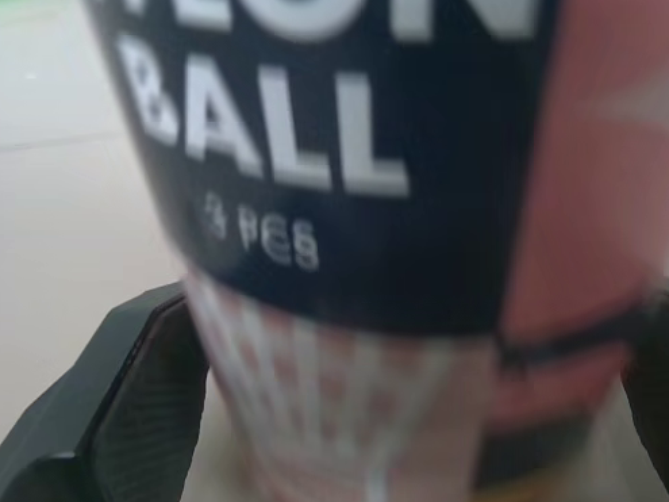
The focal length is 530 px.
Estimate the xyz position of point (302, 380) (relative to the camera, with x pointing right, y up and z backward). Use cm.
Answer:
(-0.3, -1.3, -5.5)

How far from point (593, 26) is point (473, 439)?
0.043m

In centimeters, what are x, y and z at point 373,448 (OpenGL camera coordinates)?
(0.4, -2.2, -5.8)

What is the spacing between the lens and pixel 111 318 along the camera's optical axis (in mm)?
72

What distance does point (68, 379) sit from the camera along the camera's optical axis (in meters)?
0.063

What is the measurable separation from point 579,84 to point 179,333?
0.059 metres

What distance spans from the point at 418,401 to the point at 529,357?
0.012 metres

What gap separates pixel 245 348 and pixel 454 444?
0.026m

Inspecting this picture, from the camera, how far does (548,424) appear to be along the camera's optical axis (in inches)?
2.42

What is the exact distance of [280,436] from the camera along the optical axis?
62 mm

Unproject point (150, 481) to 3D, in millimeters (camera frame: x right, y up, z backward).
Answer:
(-23, -28, -66)

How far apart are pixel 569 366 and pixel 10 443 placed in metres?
0.061

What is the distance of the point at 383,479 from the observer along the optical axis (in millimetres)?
61

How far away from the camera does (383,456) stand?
59 millimetres

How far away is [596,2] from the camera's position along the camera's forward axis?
37 millimetres

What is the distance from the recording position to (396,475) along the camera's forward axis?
6.0 centimetres

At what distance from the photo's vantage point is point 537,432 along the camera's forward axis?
0.062 meters
